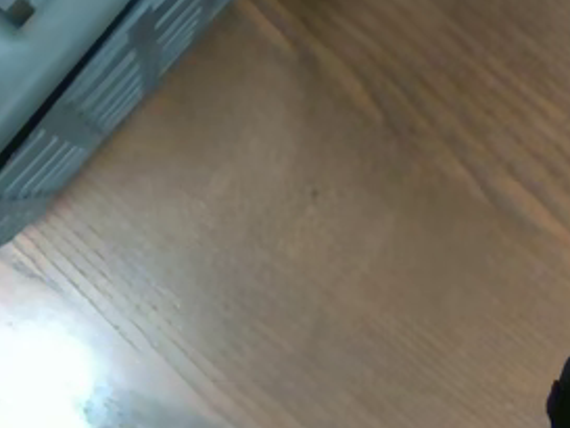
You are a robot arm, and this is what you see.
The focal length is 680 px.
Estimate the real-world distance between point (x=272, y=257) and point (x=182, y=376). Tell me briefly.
It's about 79 mm.
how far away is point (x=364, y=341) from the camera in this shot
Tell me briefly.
Roughly 379 mm.
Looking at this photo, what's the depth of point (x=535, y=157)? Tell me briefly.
It's about 393 mm away.
